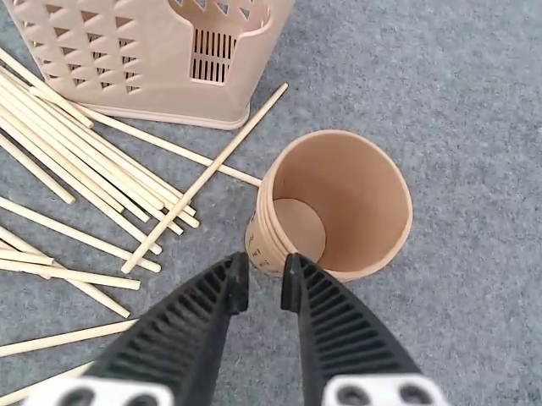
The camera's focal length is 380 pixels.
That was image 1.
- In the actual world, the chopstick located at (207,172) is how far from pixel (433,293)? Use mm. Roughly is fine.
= 201
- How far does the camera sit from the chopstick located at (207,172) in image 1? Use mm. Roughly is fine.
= 274
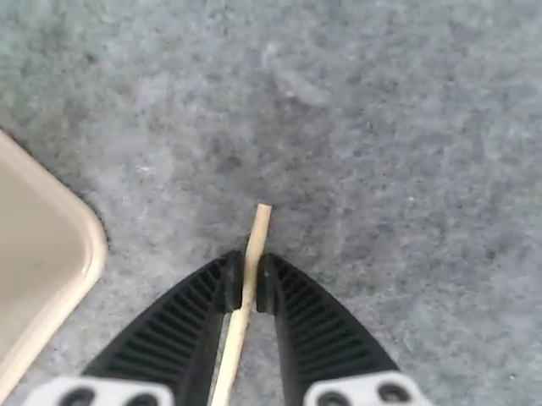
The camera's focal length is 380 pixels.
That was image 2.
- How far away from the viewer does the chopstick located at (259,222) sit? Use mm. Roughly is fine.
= 119
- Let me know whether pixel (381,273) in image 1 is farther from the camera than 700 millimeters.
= no
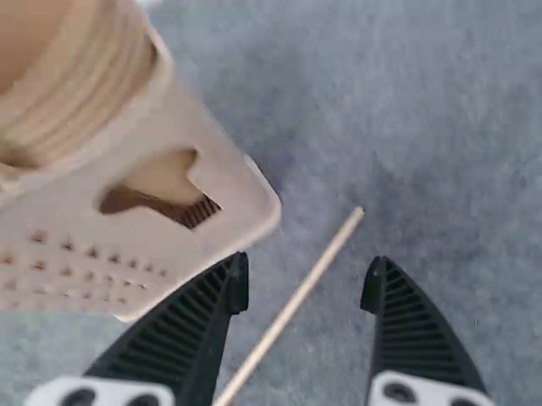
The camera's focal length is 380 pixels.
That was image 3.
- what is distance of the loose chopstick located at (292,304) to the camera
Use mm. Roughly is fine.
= 242
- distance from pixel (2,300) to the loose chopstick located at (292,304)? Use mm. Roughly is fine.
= 152
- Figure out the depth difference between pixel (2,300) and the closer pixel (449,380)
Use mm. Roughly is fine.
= 96
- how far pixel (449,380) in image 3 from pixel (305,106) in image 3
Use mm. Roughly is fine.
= 247
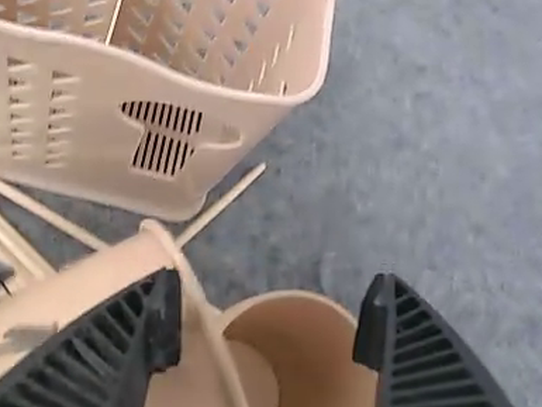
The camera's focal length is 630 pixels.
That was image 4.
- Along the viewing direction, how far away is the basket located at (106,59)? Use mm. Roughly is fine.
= 202
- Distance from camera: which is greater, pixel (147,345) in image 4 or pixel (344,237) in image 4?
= pixel (344,237) in image 4
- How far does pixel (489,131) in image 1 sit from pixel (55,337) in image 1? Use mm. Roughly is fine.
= 399
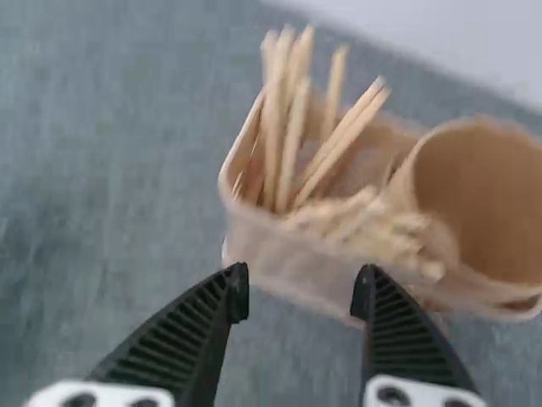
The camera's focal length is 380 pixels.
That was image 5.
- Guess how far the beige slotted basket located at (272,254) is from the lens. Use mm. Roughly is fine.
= 202
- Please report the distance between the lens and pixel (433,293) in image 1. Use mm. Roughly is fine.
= 306
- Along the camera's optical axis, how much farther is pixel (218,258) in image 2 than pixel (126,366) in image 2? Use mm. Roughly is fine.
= 39
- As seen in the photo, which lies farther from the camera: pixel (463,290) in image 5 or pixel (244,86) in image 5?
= pixel (244,86) in image 5
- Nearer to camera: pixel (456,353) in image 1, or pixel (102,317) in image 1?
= pixel (102,317) in image 1
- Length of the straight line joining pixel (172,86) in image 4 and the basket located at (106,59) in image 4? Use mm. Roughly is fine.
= 24
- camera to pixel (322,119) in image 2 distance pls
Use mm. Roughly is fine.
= 113
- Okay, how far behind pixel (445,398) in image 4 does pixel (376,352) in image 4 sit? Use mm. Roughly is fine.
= 20
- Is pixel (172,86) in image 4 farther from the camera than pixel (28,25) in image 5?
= no
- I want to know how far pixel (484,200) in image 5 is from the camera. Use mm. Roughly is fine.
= 189
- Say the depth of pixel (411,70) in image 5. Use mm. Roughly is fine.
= 422
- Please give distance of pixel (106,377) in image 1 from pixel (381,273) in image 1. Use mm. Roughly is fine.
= 249
